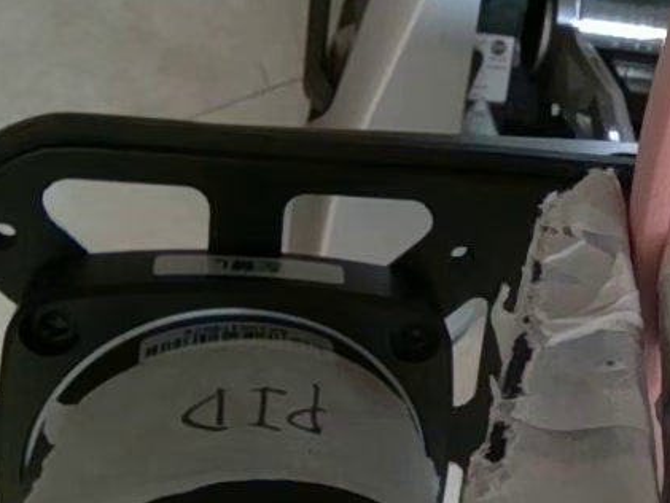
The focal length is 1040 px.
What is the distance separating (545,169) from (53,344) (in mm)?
114

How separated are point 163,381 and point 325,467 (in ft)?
0.13

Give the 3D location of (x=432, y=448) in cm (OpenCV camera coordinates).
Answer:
(2.3, 4.7, 24.5)

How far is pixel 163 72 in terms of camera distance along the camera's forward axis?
1147mm

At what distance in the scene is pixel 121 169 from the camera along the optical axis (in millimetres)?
238

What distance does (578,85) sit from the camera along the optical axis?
90.1 centimetres

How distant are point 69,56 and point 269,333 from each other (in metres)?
0.97

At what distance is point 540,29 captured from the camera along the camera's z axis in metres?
0.93

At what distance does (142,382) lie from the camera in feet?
0.68

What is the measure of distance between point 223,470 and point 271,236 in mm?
77

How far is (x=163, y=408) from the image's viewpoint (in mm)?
196

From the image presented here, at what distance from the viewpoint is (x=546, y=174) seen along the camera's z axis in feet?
0.80

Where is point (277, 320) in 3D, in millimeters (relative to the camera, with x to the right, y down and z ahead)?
(-11, 15, 226)

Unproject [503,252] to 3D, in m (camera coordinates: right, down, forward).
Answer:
(0.041, 0.000, 0.247)

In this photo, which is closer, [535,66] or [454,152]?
[454,152]

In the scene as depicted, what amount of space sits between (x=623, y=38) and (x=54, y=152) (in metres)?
0.78

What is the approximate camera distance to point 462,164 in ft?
0.79

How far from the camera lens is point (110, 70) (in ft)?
3.75

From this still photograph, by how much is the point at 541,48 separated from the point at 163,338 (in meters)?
0.78
